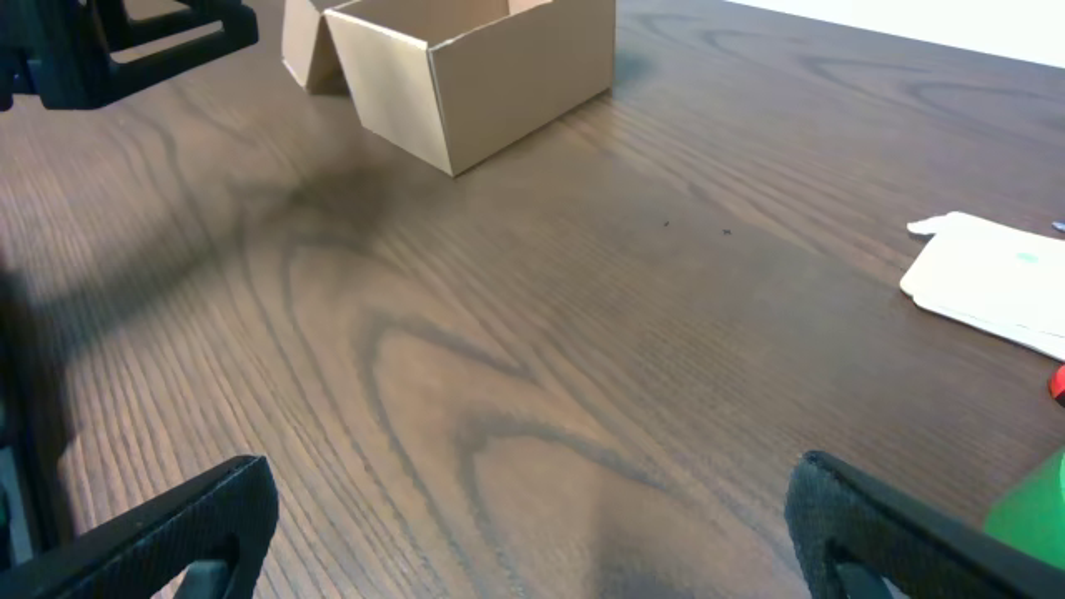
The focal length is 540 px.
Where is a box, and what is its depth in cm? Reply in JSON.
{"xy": [468, 69], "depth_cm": 36.9}
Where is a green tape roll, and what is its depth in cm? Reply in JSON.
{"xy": [1025, 518], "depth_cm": 18.7}
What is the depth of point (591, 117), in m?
0.462
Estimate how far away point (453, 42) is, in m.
0.349
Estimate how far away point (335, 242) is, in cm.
37.2
